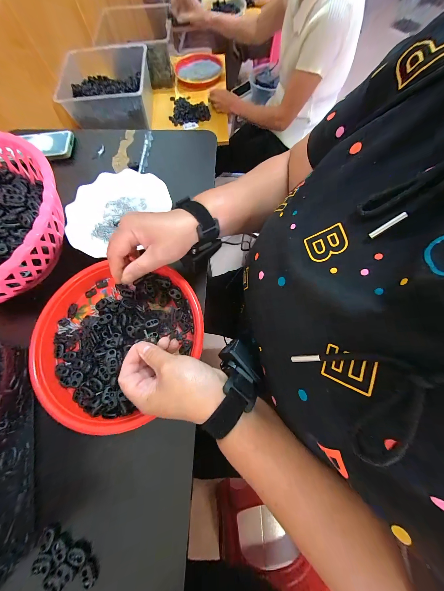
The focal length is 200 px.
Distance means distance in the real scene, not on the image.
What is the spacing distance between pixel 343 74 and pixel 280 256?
85.1cm

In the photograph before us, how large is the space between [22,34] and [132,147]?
1.971 ft

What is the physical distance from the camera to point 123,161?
16.51 inches

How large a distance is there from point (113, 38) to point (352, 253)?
1449 millimetres

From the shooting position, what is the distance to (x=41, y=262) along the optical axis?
0.286m

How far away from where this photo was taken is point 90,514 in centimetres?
26.0

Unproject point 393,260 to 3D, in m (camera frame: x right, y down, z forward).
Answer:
(0.135, -0.027, 0.154)

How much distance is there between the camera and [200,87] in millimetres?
859

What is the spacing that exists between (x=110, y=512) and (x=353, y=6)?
3.876 ft

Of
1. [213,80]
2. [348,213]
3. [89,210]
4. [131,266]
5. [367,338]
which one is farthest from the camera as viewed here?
[213,80]

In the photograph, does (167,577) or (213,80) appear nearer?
(167,577)

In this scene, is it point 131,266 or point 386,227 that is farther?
point 131,266

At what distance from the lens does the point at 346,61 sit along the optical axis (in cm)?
60.2

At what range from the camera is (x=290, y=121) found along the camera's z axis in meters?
0.739

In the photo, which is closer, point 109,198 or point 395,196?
point 395,196

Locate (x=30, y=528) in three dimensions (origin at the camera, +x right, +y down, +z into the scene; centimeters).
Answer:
(-22.3, 27.2, 22.9)

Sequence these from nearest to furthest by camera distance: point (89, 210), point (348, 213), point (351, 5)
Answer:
point (348, 213), point (89, 210), point (351, 5)

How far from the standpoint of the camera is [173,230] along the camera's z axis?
0.241 m

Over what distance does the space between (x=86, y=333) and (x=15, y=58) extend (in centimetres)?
90.3

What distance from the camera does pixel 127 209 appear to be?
376 mm

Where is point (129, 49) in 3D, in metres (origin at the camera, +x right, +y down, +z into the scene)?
(-0.340, -0.904, 0.721)

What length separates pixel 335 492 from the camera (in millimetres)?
170

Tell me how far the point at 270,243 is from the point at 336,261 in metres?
0.074
